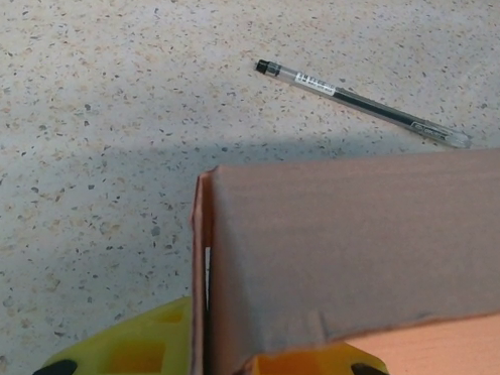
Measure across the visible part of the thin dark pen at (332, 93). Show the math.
True size: about 14.8 cm
Edges: (256, 65), (469, 145)
Apparent size = sqrt((469 - 256)^2 + (145 - 65)^2) = 228 px
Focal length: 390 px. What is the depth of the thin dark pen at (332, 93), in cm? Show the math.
Distance from the camera = focal length * true size / apparent size = 390 * 14.8 / 228 = 25.3 cm
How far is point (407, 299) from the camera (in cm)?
4.9
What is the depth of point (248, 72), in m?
0.258
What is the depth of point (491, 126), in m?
0.270
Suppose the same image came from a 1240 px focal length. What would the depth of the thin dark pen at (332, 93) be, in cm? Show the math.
Distance from the camera = focal length * true size / apparent size = 1240 * 14.8 / 228 = 80.5 cm
